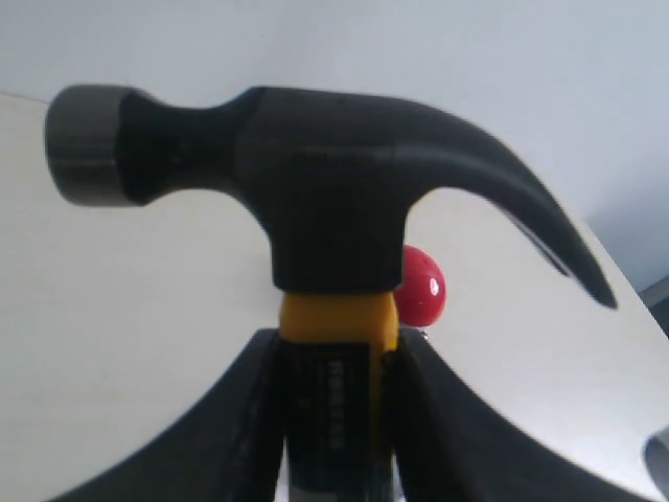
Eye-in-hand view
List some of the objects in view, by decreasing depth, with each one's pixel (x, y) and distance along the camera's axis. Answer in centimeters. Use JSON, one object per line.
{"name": "red ball", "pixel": [420, 298], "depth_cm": 47.4}
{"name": "gray cylindrical object", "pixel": [82, 123], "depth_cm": 8.5}

